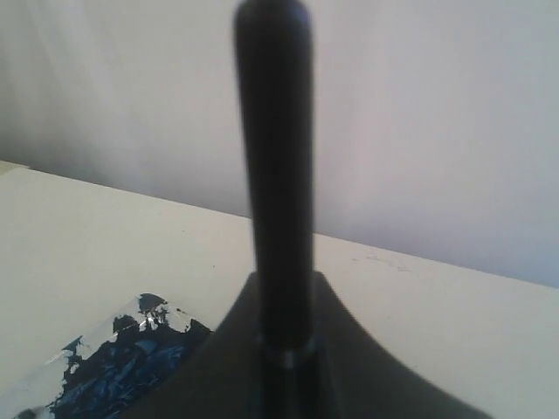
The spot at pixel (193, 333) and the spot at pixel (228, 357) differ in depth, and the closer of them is the spot at pixel (228, 357).
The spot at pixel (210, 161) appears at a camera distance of 89.7cm.
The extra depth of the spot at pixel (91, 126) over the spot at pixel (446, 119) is 45.2cm.
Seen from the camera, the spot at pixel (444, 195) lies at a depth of 65.9cm.
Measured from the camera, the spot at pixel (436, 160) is 63.6cm away.
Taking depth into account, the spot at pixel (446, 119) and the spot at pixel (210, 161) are 48.0cm apart.
